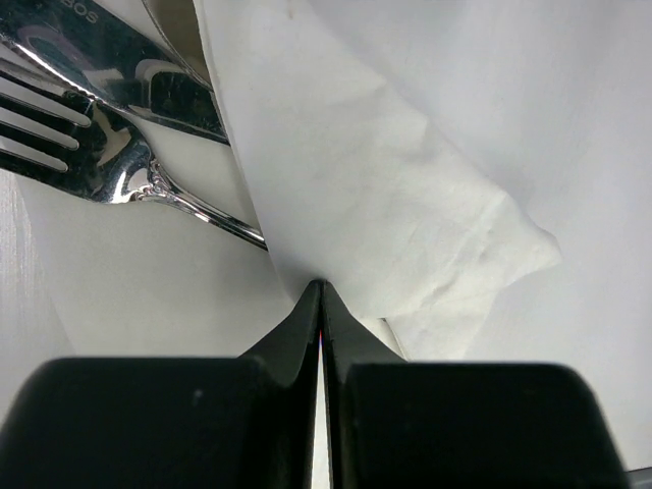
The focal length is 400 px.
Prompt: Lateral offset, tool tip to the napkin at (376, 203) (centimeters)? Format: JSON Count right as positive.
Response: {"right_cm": 2.2}

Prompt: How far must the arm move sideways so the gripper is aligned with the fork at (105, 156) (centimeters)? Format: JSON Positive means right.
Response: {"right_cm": -6.0}

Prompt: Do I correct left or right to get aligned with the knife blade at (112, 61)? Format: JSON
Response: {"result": "left"}

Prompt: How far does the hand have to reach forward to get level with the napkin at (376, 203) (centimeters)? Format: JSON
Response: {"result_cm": 2.4}

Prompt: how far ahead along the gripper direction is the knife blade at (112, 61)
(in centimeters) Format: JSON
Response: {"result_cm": 2.6}

